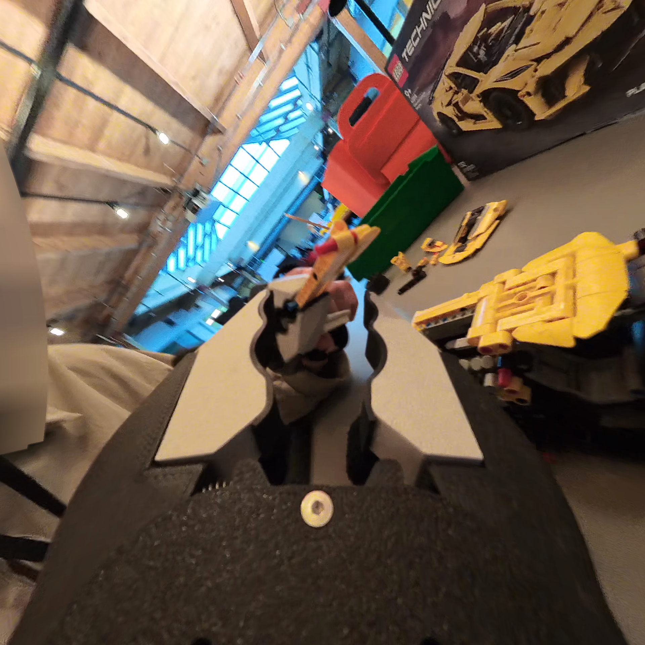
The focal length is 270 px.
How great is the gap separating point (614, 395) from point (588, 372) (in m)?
0.016

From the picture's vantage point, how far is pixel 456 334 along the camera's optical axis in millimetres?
219

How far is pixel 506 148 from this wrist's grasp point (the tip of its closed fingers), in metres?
0.463

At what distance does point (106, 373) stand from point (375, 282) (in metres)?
0.460

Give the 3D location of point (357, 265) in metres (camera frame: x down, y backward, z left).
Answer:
(-0.126, -0.602, -0.078)

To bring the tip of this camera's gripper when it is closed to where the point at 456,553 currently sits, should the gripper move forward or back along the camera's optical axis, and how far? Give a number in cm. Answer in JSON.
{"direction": "back", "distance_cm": 10.8}

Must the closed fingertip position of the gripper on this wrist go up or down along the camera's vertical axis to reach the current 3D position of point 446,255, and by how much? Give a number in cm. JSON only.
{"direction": "up", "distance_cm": 8.3}

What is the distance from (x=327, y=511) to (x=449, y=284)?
351mm

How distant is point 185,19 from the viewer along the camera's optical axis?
3.048m

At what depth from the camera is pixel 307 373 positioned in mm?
354

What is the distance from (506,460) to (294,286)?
0.151 meters

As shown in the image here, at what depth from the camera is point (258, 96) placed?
4513 millimetres

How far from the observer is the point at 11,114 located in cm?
229.6

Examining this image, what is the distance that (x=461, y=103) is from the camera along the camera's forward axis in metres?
0.413

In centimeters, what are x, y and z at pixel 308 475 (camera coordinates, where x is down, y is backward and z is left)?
(17.7, -31.4, 1.6)

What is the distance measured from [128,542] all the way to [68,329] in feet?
21.326

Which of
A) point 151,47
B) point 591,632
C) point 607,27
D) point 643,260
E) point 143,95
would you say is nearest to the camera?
point 591,632

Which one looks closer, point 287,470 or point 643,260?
point 643,260

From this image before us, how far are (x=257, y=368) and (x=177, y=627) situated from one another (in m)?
0.056

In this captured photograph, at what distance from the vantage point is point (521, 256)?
27.1 centimetres

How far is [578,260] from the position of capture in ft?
0.409

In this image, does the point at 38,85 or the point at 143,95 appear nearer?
the point at 38,85

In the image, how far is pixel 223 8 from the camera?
3.364 meters

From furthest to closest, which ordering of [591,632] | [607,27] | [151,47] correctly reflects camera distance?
[151,47] > [607,27] > [591,632]

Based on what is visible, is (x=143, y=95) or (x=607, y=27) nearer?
(x=607, y=27)

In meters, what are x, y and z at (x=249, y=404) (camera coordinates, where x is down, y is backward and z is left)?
(0.022, -0.074, 0.020)

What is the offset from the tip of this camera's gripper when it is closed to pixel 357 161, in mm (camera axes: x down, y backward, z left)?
(-408, -560, -92)
